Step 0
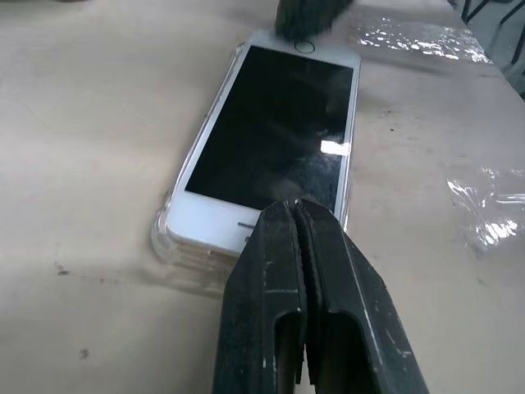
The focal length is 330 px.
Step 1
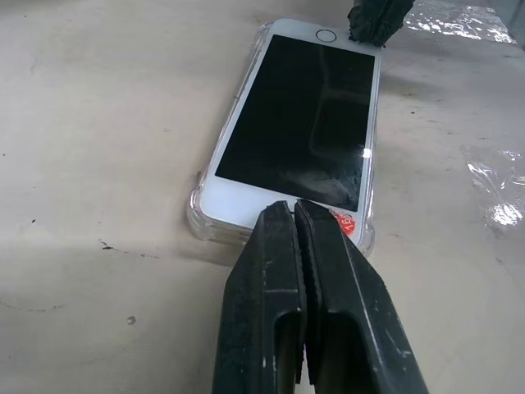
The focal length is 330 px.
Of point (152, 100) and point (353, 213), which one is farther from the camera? point (152, 100)
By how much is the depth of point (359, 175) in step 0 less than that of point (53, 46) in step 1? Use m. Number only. 0.026
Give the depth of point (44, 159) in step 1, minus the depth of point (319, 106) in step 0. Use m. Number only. -0.024
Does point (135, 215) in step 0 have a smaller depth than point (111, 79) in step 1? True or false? true
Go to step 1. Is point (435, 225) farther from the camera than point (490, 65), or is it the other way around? point (490, 65)
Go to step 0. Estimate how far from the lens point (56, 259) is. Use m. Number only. 0.097
